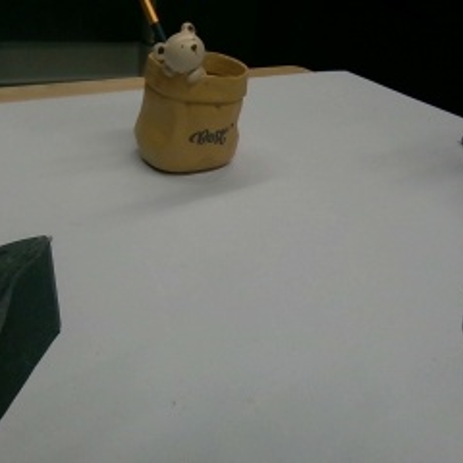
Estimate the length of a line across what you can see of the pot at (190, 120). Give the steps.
Real size ≈ 7.5 cm
Opposite edges: (141, 104), (238, 120)
Size in pixels = sqrt((238 - 141)^2 + (120 - 104)^2) = 98 px
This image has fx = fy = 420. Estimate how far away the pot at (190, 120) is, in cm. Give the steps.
Depth = focal length * real size / size in pixels = 420 * 7.5 / 98 = 32.1 cm
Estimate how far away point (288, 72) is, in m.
0.73
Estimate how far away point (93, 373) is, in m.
0.18
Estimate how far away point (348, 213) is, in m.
0.32
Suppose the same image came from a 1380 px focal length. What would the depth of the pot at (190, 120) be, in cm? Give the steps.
Depth = focal length * real size / size in pixels = 1380 * 7.5 / 98 = 105.6 cm
